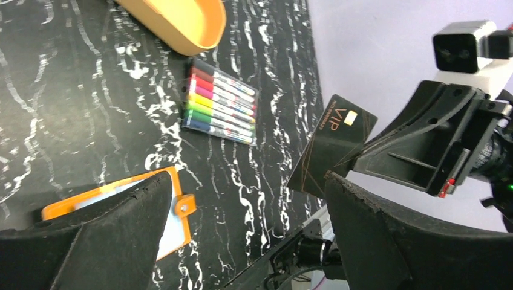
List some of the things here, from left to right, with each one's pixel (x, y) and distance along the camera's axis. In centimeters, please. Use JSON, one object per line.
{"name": "orange plastic container", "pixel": [189, 27], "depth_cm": 37.9}
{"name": "colored marker set", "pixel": [219, 104], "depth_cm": 39.7}

